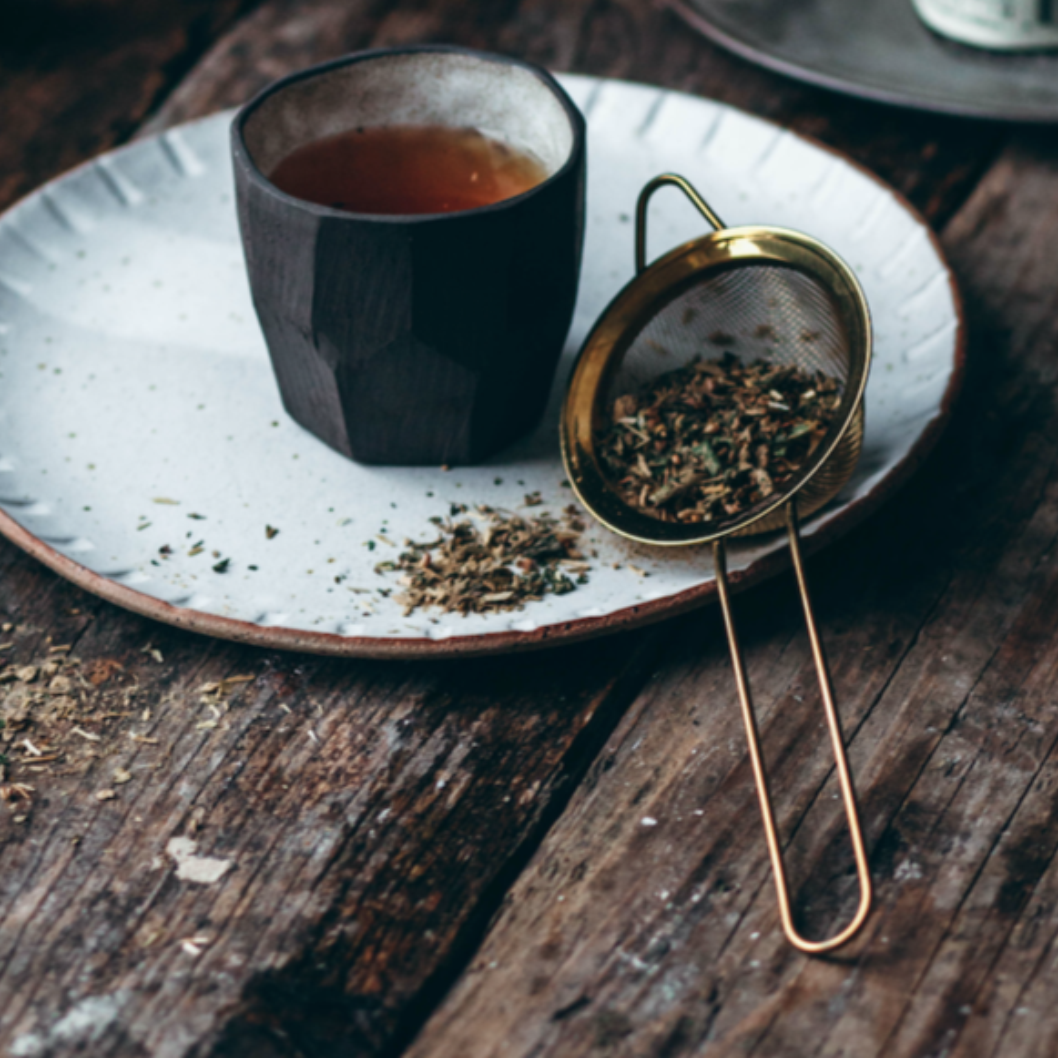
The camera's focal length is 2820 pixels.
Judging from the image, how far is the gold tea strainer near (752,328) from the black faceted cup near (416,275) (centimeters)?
About 9.0 cm.
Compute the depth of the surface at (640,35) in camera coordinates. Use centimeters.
About 81.5 cm.
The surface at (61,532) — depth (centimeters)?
About 61.1 cm.
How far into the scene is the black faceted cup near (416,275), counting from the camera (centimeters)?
About 59.2 cm.
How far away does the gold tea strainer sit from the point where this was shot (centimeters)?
About 63.9 cm.
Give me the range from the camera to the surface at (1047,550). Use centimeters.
About 63.0 cm.
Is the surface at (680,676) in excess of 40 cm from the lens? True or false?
True.
